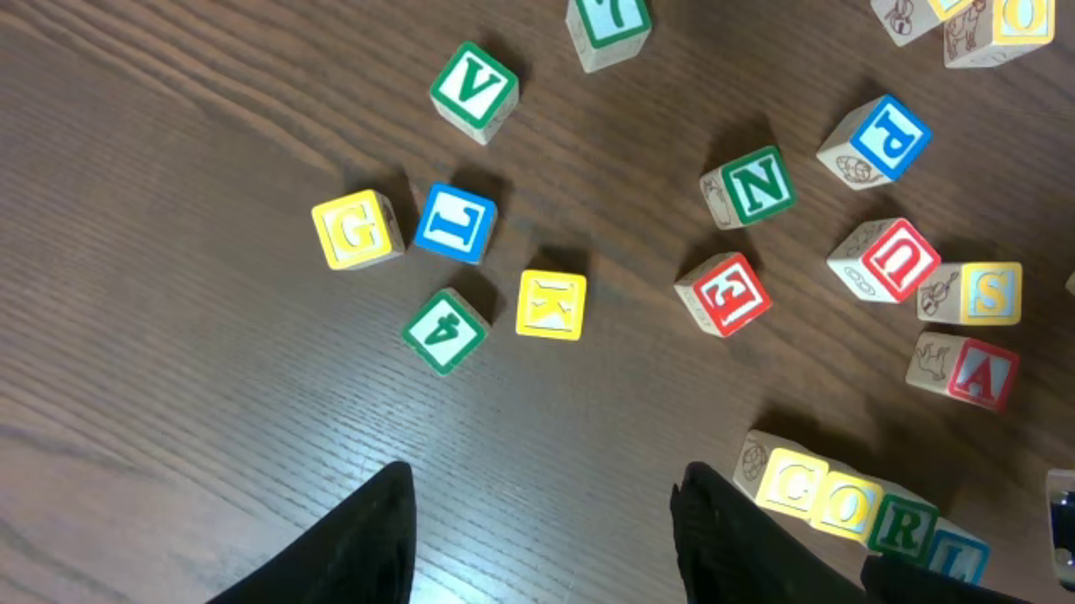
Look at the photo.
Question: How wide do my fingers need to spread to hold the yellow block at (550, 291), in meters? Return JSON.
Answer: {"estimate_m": 0.029}

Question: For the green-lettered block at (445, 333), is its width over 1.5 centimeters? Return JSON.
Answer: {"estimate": true}

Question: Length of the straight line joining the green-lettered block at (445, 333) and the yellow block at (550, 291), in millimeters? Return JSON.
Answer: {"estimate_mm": 51}

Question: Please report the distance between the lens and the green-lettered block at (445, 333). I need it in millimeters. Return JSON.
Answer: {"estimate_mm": 251}

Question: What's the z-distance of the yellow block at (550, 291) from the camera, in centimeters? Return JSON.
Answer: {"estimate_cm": 25.1}

